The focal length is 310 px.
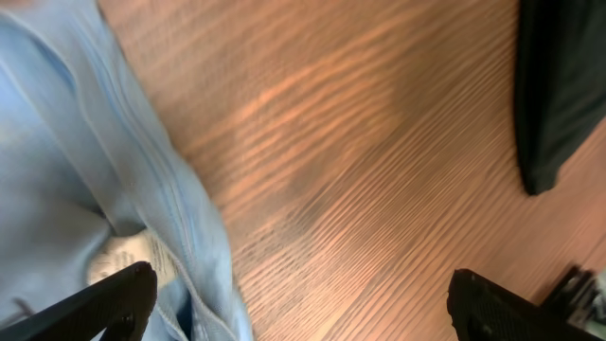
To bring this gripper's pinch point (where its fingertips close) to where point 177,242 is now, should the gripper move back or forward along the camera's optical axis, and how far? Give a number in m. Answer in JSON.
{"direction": "forward", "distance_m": 0.076}

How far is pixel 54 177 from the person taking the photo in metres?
0.148

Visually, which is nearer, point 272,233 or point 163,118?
point 163,118

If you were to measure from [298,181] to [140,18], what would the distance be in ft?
0.409

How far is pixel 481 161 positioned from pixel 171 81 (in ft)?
0.840

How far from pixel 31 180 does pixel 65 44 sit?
0.066 metres

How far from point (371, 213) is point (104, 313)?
0.187 m

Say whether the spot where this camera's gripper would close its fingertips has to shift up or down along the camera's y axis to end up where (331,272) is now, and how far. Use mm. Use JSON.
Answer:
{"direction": "down", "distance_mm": 41}

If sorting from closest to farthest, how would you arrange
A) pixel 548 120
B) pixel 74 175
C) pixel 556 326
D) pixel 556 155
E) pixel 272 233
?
pixel 556 326
pixel 74 175
pixel 272 233
pixel 548 120
pixel 556 155

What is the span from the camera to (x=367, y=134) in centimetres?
21.9

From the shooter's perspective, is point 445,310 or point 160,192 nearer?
point 160,192

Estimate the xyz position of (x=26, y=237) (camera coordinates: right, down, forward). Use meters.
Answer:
(-0.134, 0.032, 0.147)

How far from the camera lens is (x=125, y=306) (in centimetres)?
8.0

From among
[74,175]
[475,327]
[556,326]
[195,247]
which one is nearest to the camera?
[556,326]

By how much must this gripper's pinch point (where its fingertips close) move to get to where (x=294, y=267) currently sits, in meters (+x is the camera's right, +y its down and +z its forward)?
(-0.005, 0.033, 0.117)

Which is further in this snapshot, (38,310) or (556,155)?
(556,155)

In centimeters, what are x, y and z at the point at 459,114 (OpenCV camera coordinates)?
(12.9, -4.7, 25.2)

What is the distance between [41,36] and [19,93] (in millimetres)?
28

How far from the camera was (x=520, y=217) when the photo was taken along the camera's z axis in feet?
1.012

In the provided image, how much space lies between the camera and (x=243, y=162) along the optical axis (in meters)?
0.186

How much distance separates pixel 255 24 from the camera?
175 mm

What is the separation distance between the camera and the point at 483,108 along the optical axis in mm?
262

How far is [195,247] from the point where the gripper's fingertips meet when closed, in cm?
10.2

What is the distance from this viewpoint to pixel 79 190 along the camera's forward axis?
0.153 meters

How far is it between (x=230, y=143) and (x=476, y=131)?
210mm

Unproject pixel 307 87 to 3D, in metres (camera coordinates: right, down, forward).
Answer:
(0.003, -0.053, 0.194)

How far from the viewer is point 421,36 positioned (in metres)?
0.224
